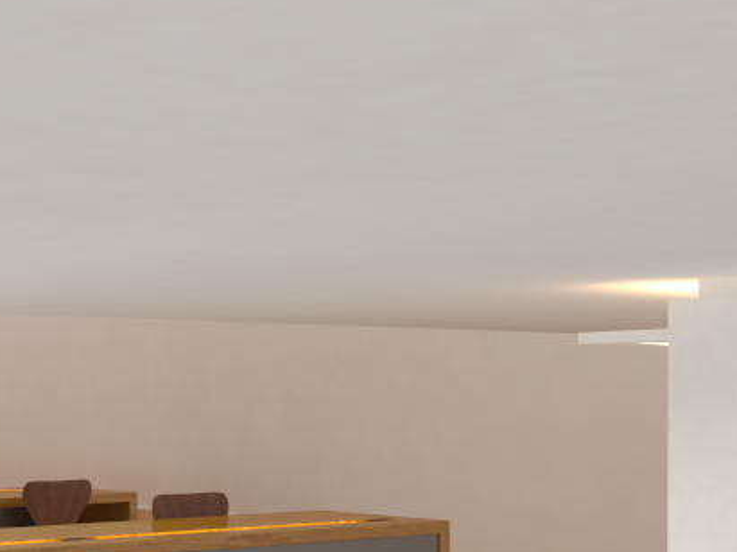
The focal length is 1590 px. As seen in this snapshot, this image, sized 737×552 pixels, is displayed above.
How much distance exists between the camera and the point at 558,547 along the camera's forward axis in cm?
769

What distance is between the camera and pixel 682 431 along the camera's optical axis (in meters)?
2.18

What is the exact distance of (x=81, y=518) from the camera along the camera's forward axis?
8409mm

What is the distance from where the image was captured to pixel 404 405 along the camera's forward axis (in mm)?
8501

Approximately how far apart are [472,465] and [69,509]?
206 centimetres

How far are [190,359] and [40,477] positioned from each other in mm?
1987

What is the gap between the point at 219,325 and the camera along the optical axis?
970 centimetres

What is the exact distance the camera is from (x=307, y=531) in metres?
5.77

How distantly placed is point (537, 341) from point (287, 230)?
641 cm

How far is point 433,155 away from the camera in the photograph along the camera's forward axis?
1.08 metres

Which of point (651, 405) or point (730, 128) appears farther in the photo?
point (651, 405)

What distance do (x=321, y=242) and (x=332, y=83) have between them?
0.82 meters

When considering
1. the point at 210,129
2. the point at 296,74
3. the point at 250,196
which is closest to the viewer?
the point at 296,74

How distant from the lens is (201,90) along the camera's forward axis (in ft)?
2.75

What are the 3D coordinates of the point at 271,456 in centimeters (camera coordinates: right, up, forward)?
(-56, -105, 928)

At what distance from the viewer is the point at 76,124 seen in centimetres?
93

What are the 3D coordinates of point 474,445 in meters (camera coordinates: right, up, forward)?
(0.53, -0.86, 8.12)

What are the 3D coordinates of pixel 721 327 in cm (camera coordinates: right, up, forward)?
(46, -7, 215)

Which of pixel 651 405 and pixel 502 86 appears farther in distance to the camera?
pixel 651 405

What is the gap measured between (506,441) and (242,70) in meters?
7.27

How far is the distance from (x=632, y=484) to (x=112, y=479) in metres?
4.26

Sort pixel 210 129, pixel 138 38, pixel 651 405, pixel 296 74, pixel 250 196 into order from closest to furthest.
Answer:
pixel 138 38
pixel 296 74
pixel 210 129
pixel 250 196
pixel 651 405
